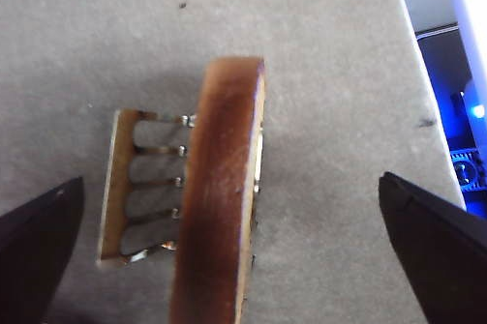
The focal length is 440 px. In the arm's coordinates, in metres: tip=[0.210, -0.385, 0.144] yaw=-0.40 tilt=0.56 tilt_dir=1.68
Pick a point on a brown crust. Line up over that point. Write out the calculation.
Brown crust: at (226, 109)
Spot straight below the gripper: (298, 172)
Offset right in the image ≈ 0.000 m
Offset up in the image ≈ 0.024 m
Image right, in the arm's axes = (cos(yaw), sin(yaw)) = (cos(-0.40), sin(-0.40)) = (0.921, -0.389)
Image up, in the arm's axes = (-sin(yaw), cos(yaw)) = (0.389, 0.921)
Move = offset right × image right + offset up × image up = 0.000 × (0.921, -0.389) + 0.024 × (0.389, 0.921) = (0.009, 0.022) m
Goal = tip + move = (0.210, -0.385) + (0.009, 0.022) = (0.219, -0.363) m
Distance to move = √(0.009² + 0.022²) = 0.024 m
Lined up to begin with (within 0.02 m)? 0.024 ≥ 0.02, so no
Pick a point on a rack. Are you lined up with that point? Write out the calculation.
Rack: at (124, 187)
Spot straight below the gripper: (298, 172)
Offset right in the image ≈ -0.082 m
Offset up in the image ≈ -0.006 m
Image right, in the arm's axes = (cos(yaw), sin(yaw)) = (cos(-0.40), sin(-0.40)) = (0.921, -0.389)
Image up, in the arm's axes = (-sin(yaw), cos(yaw)) = (0.389, 0.921)
Move = offset right × image right + offset up × image up = -0.082 × (0.921, -0.389) + (-0.006) × (0.389, 0.921) = (-0.078, 0.026) m
Goal = tip + move = (0.210, -0.385) + (-0.078, 0.026) = (0.132, -0.359) m
Distance to move = √((-0.078)² + 0.026²) = 0.082 m
Lined up (within 0.02 m)? 0.082 ≥ 0.02, so no
